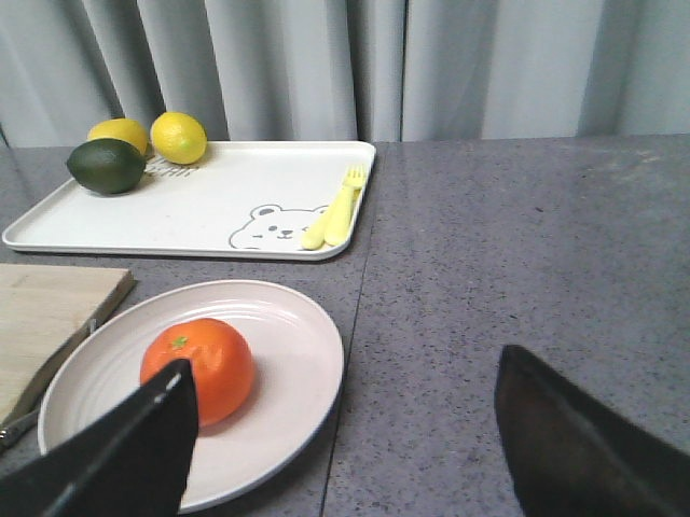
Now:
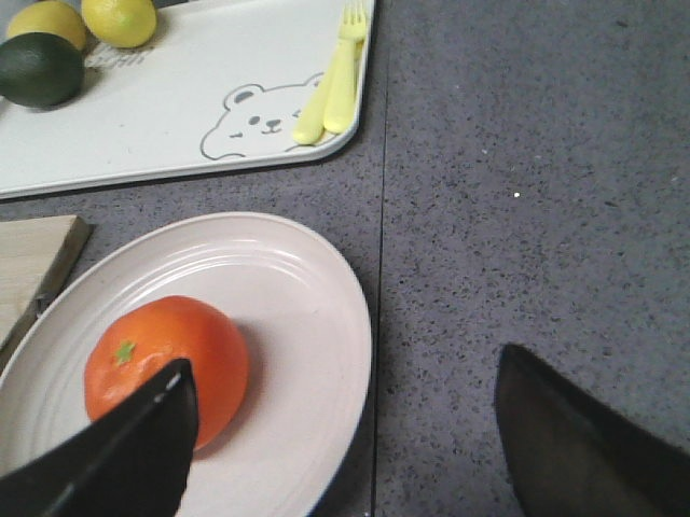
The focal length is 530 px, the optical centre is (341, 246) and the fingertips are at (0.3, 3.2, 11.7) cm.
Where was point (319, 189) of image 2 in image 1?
[315, 280]
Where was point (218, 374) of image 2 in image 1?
[235, 374]
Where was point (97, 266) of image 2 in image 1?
[144, 303]
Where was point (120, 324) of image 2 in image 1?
[175, 327]
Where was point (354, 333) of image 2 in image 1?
[329, 369]
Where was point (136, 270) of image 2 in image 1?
[173, 311]
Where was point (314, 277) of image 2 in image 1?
[305, 332]
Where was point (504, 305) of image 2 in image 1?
[434, 368]
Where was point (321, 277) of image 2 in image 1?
[311, 331]
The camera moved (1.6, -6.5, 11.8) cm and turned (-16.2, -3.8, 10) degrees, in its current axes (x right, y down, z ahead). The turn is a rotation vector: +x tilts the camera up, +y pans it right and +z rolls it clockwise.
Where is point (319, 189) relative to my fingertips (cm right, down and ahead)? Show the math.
Match in image 1: (315, 280)
Lens distortion: small
With the camera's turn undone = (315, 280) rotated by (16.2, 3.8, -10) degrees = (343, 130)
Disparity in y = 130 - 189 = -59 px
Pixels from centre = 130 - 246 = -116 px
Depth = (focal length * move down - pixels from centre * move ahead) / disparity = (530 * (-6.5) - (-116) * 11.8) / (-59) = (-3445 - (-1368.8)) / (-59) = -2076.2 / (-59) = 35.2 cm
Right of the camera = (x - centre x) * depth / focal length = (319 - 341) * 35.2 / 530 = -1.5 cm
Down from the camera = (y - centre y) * depth / focal length = (189 - 246) * 35.2 / 530 = -3.8 cm
Offset = (right, down, depth) - fingertips = (-1.5, -3.8, 35.2) - (0.3, 3.2, 11.7) = (-1.8, -7.0, 23.5) cm
Between the fingers? no
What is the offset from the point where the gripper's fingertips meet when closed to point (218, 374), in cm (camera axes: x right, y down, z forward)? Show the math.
Match in image 1: (235, 374)
Lens distortion: small
With the camera's turn undone = (235, 374) rotated by (16.2, 3.8, -10) degrees = (284, 235)
Disparity in y = 235 - 374 = -139 px
Pixels from centre = 235 - 246 = -11 px
Depth = (focal length * move down - pixels from centre * move ahead) / disparity = (530 * (-6.5) - (-11) * 11.8) / (-139) = (-3445 - (-129.8)) / (-139) = -3315.2 / (-139) = 23.9 cm
Right of the camera = (x - centre x) * depth / focal length = (218 - 341) * 23.9 / 530 = -5.5 cm
Down from the camera = (y - centre y) * depth / focal length = (374 - 246) * 23.9 / 530 = 5.8 cm
Offset = (right, down, depth) - fingertips = (-5.5, 5.8, 23.9) - (0.3, 3.2, 11.7) = (-5.8, 2.6, 12.2) cm
Between the fingers? no
